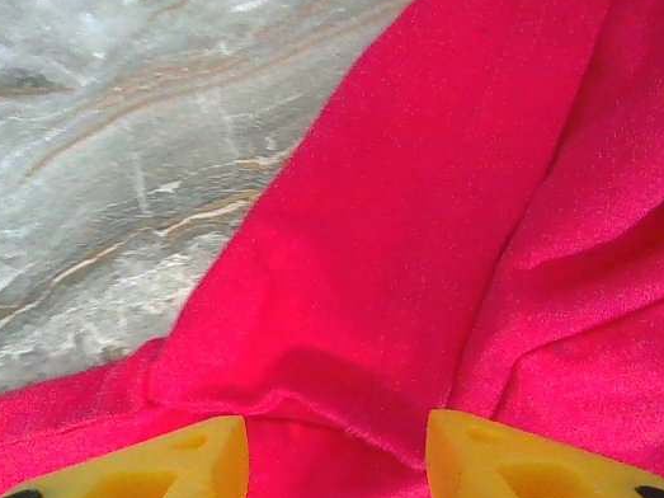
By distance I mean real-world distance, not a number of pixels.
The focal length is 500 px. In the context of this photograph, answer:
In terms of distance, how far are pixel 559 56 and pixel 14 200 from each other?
20.3 centimetres

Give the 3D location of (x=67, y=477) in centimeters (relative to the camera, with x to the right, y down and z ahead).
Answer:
(-3.7, 3.2, 6.8)

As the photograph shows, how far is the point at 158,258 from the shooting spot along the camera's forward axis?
180 mm

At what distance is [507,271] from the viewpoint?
0.136m

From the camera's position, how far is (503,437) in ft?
0.256

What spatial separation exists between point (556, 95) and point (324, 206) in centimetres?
7.4

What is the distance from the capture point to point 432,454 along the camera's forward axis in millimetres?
89

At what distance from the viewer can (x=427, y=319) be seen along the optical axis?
142 millimetres

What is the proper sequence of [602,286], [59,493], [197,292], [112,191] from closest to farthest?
[59,493] → [602,286] → [197,292] → [112,191]

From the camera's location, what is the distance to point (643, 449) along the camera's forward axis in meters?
0.130

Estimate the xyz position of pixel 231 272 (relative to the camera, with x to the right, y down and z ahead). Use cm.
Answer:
(-3.2, 0.7, 15.7)

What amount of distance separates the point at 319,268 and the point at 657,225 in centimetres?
9.4

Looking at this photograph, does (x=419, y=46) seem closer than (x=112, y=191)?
Yes

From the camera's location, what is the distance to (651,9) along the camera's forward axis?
0.441 ft

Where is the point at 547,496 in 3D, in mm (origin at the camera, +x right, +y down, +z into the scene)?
(32, 36, 72)

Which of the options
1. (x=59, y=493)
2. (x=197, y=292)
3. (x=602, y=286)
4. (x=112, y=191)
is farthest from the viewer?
(x=112, y=191)

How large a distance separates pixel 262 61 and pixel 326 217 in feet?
0.201

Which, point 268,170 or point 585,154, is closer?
point 585,154

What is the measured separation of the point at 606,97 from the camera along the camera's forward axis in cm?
13.7

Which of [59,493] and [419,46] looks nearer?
[59,493]

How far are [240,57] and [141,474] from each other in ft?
0.466

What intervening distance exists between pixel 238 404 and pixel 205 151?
0.087 meters

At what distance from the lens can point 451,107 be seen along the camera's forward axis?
146mm
